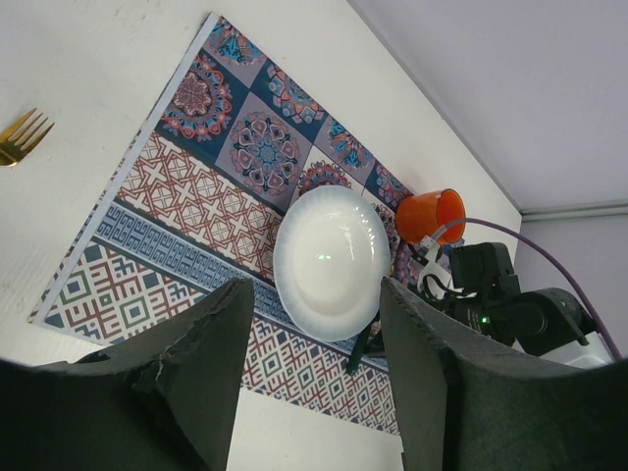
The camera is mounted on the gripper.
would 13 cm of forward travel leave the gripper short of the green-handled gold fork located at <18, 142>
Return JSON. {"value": true}
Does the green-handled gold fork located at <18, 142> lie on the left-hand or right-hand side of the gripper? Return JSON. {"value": "left"}
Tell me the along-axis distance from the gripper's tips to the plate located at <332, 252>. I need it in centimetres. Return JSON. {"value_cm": 25.8}
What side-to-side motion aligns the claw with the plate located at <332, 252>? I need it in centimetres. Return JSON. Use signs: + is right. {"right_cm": 2.2}
